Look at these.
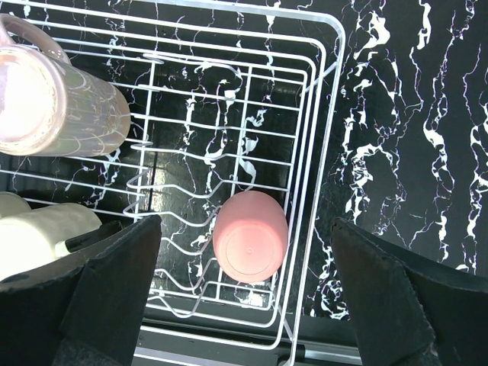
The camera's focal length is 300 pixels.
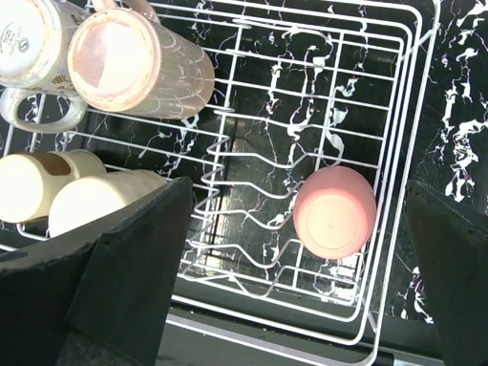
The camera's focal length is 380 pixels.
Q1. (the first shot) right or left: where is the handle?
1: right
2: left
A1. 2

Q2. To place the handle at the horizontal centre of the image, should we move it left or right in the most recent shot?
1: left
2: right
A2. 2

